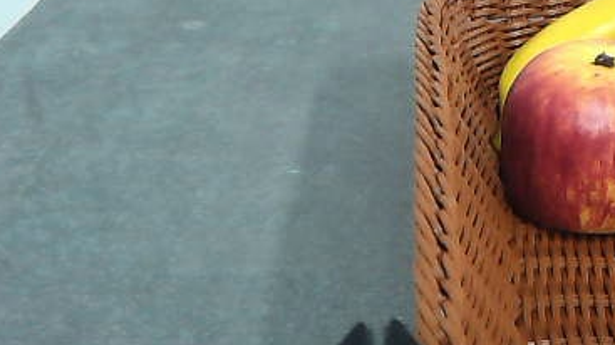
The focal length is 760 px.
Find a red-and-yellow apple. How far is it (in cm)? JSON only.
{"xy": [595, 119], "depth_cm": 27.0}
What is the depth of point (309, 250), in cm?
32.4
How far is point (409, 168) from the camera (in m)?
0.370
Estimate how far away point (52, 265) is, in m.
0.323
